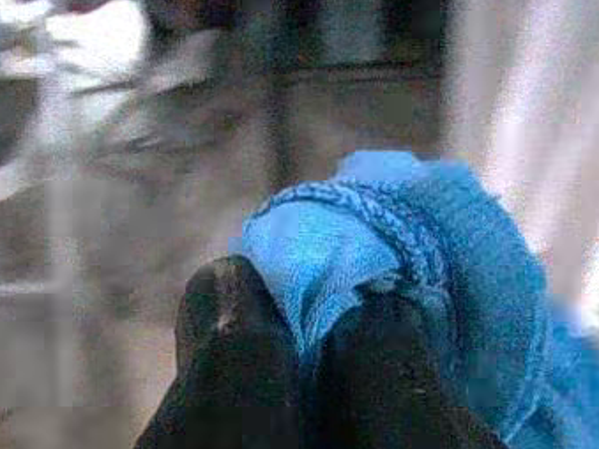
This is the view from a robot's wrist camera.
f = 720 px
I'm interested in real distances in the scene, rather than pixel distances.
| range the spot at 235,437 to the spot at 364,347 | 0.02 meters |
| distance from camera to the spot at 364,347 | 0.07 meters |
| depth to the spot at 57,248 | 0.98 meters |
| Euclidean the spot at 43,98–the spot at 211,418 | 1.01 meters |
| the spot at 583,119 vs the spot at 492,317 nearer | the spot at 492,317 |
| the spot at 211,418 z-depth | 0.06 meters |
| camera depth of the spot at 43,98 | 0.99 meters |
